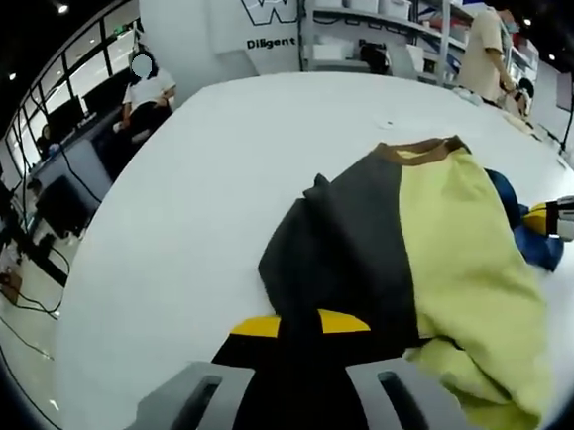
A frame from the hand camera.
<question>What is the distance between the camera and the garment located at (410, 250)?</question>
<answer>~13.3 cm</answer>
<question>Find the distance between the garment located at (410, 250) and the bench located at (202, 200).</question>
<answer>~19.8 cm</answer>
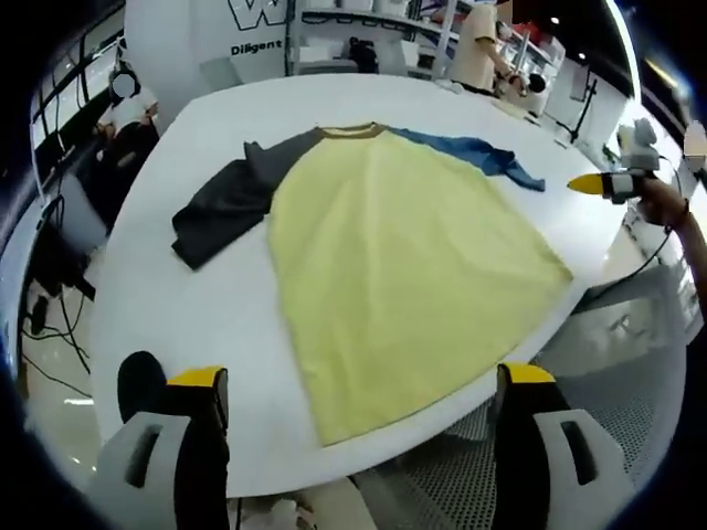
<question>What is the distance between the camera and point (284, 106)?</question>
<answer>~47.1 cm</answer>
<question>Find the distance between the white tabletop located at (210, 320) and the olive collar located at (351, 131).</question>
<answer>~36.7 cm</answer>
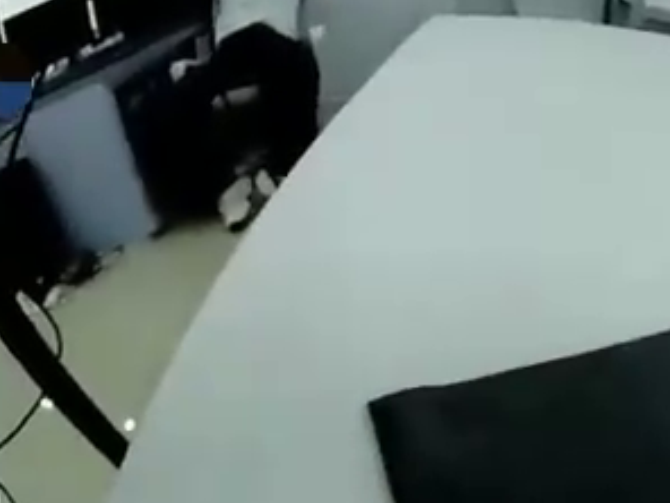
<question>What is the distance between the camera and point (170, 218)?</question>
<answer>~191.3 cm</answer>
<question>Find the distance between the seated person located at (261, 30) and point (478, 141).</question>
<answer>~160.6 cm</answer>
